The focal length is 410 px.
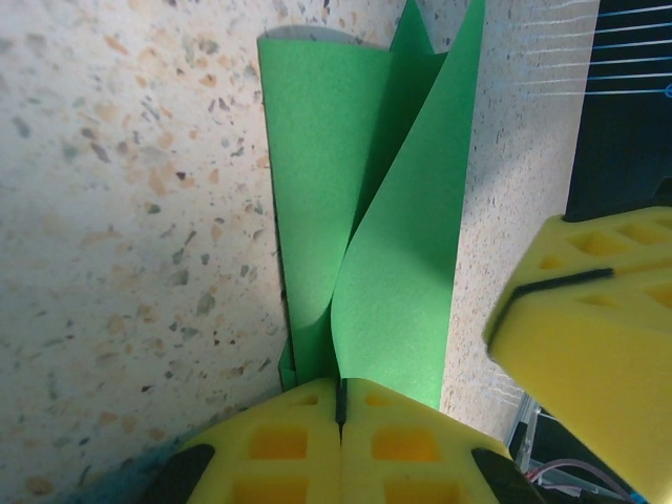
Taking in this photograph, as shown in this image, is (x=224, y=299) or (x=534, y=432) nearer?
(x=224, y=299)

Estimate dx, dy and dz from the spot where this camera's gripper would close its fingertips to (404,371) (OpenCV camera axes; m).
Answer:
(0.020, 0.002, 0.030)

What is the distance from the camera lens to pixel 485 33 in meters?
0.156

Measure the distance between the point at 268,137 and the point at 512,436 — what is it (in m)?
0.524

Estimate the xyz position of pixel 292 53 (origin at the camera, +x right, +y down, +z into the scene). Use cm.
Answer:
(-0.8, -3.4, 7.0)

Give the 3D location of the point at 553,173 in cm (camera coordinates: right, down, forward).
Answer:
(20.7, -7.4, 38.5)

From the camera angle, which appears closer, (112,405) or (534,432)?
(112,405)

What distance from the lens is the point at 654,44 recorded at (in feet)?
1.632

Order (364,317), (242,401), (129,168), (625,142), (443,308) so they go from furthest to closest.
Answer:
(625,142)
(443,308)
(364,317)
(242,401)
(129,168)

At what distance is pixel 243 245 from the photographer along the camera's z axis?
0.071m

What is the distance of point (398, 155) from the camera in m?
0.100

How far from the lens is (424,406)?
7.5 centimetres

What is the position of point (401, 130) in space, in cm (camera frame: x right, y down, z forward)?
(1.7, -3.1, 10.4)

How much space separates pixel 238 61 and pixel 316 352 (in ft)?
0.197

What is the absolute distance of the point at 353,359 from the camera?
10.2cm

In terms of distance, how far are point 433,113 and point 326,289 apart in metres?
0.053

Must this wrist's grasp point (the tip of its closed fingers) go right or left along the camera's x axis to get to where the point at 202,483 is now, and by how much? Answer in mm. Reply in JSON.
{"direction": "left", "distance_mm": 19}

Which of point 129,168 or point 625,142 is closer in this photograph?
point 129,168

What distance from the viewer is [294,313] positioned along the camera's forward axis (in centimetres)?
8.3

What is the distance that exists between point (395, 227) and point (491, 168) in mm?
117

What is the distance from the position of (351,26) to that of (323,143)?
0.027 m

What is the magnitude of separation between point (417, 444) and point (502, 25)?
0.568ft

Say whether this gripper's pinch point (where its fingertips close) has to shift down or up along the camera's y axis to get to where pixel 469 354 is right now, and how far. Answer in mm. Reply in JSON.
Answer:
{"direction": "down", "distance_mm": 22}

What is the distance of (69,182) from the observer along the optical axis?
4.7 cm

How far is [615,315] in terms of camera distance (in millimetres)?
68

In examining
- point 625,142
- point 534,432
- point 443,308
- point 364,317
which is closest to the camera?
point 364,317

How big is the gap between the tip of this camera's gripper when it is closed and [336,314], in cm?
2.0
